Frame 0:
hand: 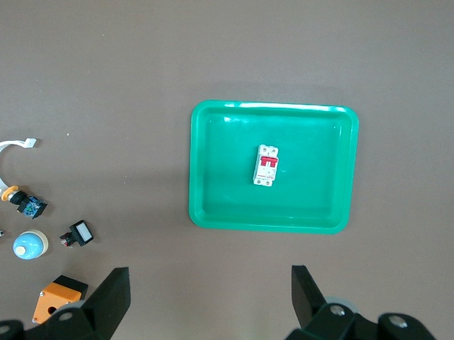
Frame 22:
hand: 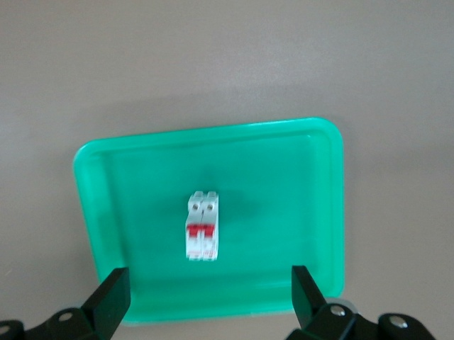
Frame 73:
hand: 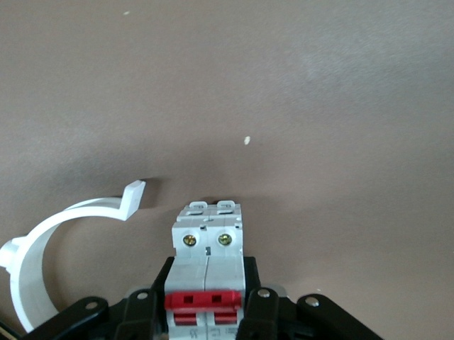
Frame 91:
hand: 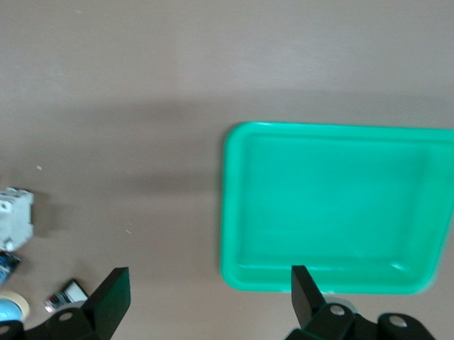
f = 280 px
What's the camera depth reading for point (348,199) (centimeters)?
roughly 41.6 cm

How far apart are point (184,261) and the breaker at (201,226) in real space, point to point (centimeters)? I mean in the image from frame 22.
roughly 11.2 cm

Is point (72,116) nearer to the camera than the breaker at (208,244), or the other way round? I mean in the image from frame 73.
the breaker at (208,244)

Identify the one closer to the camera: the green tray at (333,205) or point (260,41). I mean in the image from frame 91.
point (260,41)

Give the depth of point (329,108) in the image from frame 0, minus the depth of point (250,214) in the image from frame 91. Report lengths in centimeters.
12.3 cm

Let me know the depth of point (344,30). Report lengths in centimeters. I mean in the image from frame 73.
roughly 15.9 cm

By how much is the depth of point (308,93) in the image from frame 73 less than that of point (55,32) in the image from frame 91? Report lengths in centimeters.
18.2 cm

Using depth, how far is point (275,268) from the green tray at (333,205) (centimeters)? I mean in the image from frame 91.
roughly 13.8 cm

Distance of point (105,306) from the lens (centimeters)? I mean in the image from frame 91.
roughly 12.0 cm

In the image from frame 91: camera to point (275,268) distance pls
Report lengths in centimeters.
roughly 44.7 cm

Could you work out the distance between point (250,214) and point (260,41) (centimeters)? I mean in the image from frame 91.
roughly 24.3 cm

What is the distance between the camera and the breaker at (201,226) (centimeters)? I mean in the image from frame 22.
roughly 31.6 cm

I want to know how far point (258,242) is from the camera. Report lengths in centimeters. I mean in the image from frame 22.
roughly 39.1 cm

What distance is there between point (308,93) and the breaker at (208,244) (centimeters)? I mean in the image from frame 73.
roughly 10.6 cm

